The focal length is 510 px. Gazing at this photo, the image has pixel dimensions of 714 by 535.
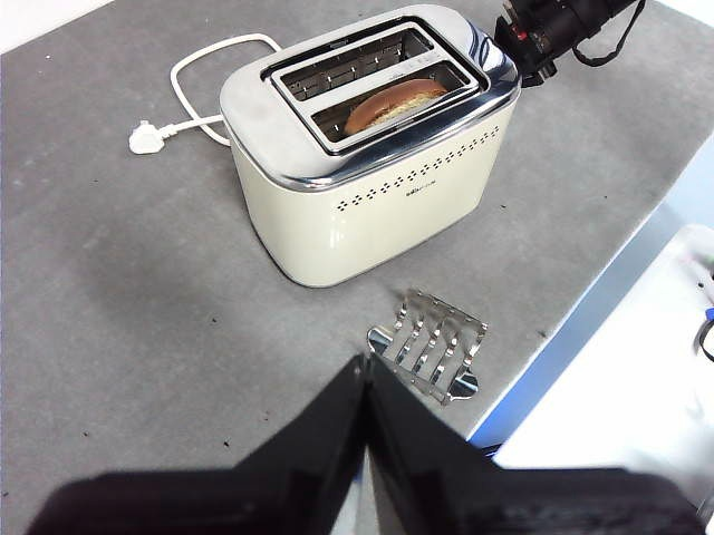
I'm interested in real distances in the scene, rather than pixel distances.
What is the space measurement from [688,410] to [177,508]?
1.784 ft

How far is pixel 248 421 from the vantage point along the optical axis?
1.507ft

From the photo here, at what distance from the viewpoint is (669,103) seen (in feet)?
2.266

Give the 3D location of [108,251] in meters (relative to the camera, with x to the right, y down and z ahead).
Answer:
(-0.274, -0.018, 0.544)

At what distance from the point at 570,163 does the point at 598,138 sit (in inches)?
2.43

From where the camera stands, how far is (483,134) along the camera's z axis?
43.6 centimetres

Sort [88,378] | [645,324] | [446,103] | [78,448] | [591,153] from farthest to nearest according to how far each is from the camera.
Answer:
[591,153]
[645,324]
[88,378]
[78,448]
[446,103]

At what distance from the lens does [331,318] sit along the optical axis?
0.513 meters

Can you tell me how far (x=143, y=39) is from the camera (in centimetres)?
71.8

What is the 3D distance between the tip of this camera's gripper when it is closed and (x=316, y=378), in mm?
361

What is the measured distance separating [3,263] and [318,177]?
1.262 ft

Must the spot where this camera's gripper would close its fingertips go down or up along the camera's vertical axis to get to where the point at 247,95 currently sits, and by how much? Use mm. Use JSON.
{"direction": "up", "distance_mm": 167}

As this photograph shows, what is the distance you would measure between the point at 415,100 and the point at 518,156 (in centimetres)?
26.0

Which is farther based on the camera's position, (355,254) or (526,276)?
(526,276)

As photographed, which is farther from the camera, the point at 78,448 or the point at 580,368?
the point at 580,368

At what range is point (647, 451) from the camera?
45.7 cm

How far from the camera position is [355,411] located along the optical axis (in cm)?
10.3

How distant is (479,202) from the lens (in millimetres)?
555

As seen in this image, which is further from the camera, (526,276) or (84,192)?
(84,192)

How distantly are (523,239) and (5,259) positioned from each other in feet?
1.834

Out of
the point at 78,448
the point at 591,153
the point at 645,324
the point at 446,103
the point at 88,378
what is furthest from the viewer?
the point at 591,153

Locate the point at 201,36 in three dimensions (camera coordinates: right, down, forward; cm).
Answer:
(-23.3, -33.2, 72.6)

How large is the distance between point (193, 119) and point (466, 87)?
0.372m

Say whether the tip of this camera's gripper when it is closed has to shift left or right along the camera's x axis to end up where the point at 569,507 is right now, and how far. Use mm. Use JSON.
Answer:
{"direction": "right", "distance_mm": 21}

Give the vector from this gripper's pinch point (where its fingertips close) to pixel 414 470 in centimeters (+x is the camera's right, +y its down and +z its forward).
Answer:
(0.8, 0.4, -5.6)

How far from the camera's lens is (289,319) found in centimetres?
51.1

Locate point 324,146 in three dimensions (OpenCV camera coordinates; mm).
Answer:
(-31, -92, 383)
